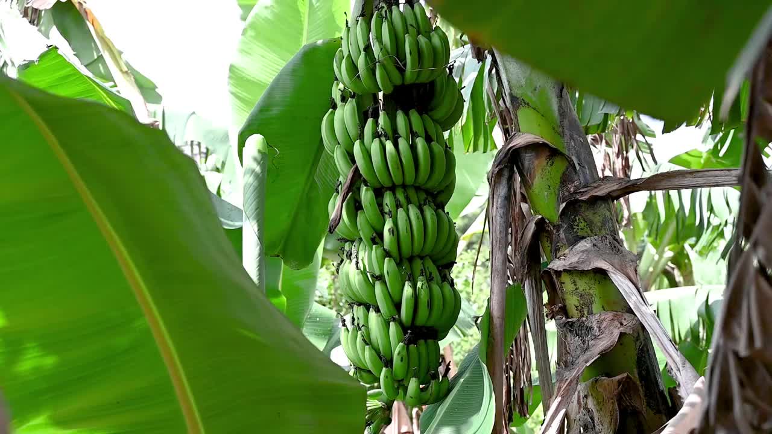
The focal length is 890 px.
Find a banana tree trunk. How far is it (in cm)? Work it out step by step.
Pixel: (562, 234)
Endpoints: (522, 64), (630, 431)
Apparent size = √((630 - 522)² + (431 - 64)²) = 383 px
Actual size ≈ 103.6 cm
Distance = focal length × actual size / apparent size = 890 × 103.6 / 383 = 240.7 cm
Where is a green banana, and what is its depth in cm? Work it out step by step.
Pixel: (398, 30)
Endpoints: (396, 5), (400, 59)
Apparent size = √((400 - 396)² + (59 - 5)²) = 54 px
Actual size ≈ 15.9 cm
Distance = focal length × actual size / apparent size = 890 × 15.9 / 54 = 262.1 cm
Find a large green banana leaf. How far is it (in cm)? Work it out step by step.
Pixel: (297, 153)
Endpoints: (290, 266), (306, 44)
Apparent size = √((306 - 290)² + (266 - 44)²) = 223 px
Actual size ≈ 72.1 cm
Distance = focal length × actual size / apparent size = 890 × 72.1 / 223 = 287.8 cm
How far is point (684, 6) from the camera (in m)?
1.263
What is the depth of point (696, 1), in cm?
126.1
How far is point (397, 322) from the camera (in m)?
2.459
